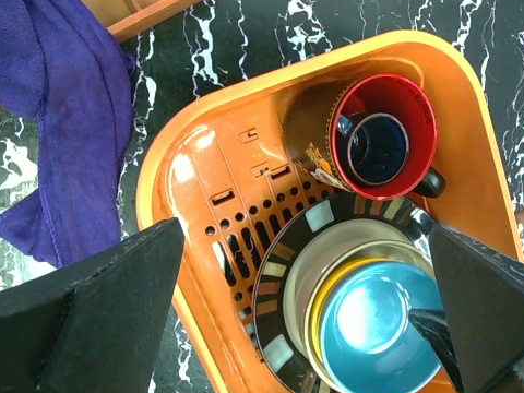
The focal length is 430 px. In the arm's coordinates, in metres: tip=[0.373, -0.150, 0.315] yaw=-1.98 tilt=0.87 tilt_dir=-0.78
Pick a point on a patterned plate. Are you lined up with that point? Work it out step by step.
Patterned plate: at (286, 362)
Spot straight below the gripper: (194, 178)
Offset right in the image ≈ 0.077 m
Offset up in the image ≈ -0.176 m
Image right, in the arm's axes = (cos(yaw), sin(yaw)) = (cos(-1.98), sin(-1.98)) = (-0.398, -0.917)
Image up, in the arm's axes = (-sin(yaw), cos(yaw)) = (0.917, -0.398)
Move = offset right × image right + offset up × image up = 0.077 × (-0.398, -0.917) + (-0.176) × (0.917, -0.398) = (-0.192, -0.001) m
Goal = tip + move = (0.373, -0.150) + (-0.192, -0.001) = (0.181, -0.151) m
Distance to move = √((-0.192)² + (-0.001)²) = 0.192 m
Lined up (within 0.02 m)? 0.192 ≥ 0.02, so no
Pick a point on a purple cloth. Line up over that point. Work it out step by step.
Purple cloth: at (54, 68)
Spot straight below the gripper: (194, 178)
Offset right in the image ≈ -0.108 m
Offset up in the image ≈ 0.089 m
Image right, in the arm's axes = (cos(yaw), sin(yaw)) = (cos(-1.98), sin(-1.98)) = (-0.398, -0.917)
Image up, in the arm's axes = (-sin(yaw), cos(yaw)) = (0.917, -0.398)
Move = offset right × image right + offset up × image up = -0.108 × (-0.398, -0.917) + 0.089 × (0.917, -0.398) = (0.125, 0.064) m
Goal = tip + move = (0.373, -0.150) + (0.125, 0.064) = (0.498, -0.086) m
Distance to move = √(0.125² + 0.064²) = 0.140 m
Lined up to begin with (within 0.02 m)? 0.140 ≥ 0.02, so no
